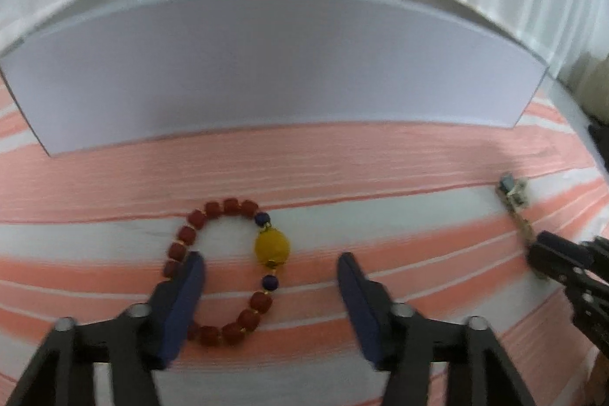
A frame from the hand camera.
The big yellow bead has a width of 1.6 cm.
